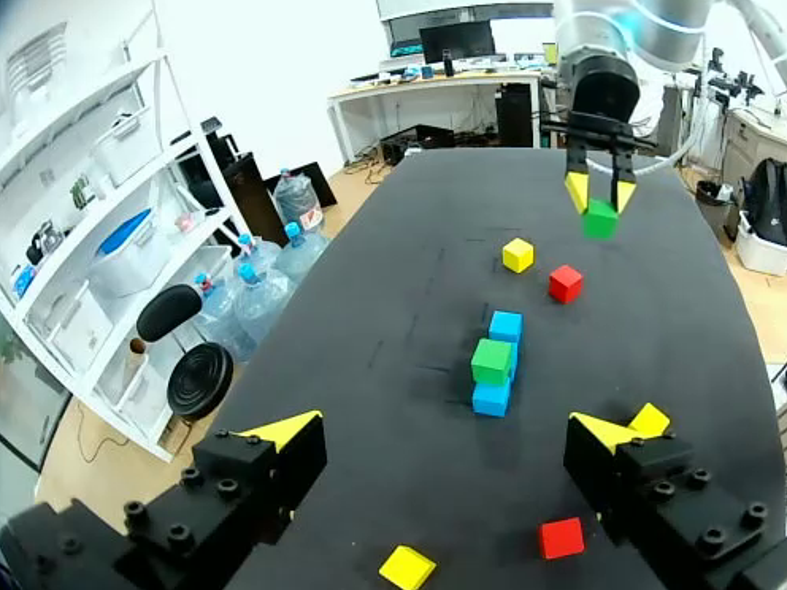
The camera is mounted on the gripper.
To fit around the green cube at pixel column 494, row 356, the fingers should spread 3.5 centimeters.
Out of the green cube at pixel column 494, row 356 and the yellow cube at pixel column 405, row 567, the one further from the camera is the green cube.
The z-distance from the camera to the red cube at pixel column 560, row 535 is 19.4 centimeters.
